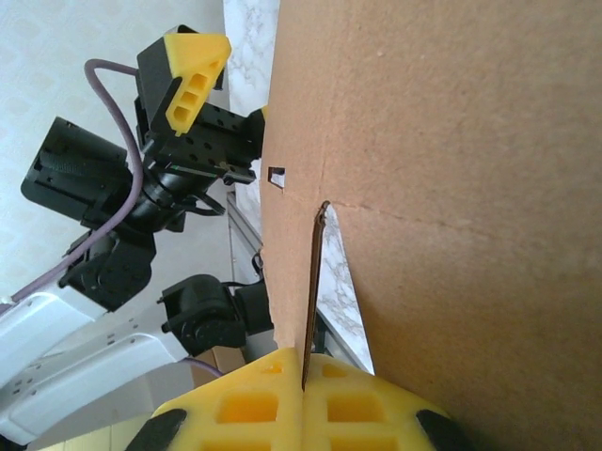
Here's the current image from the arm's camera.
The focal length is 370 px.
Question: depth of pixel column 356, row 306
I need it in meters. Leave out the unit.
Answer: 0.329

Question: Quick one: depth of the broad brown panel at pixel column 442, row 188? I need it in meters. Leave out the unit.
Answer: 0.063

Question: Checking: how far is pixel column 121, row 247 from my camera right now? I need it in meters. Leave out the unit.
Answer: 0.325

Question: Work out which of pixel column 71, row 381 and pixel column 178, row 421 is closer to the camera.
Answer: pixel column 178, row 421

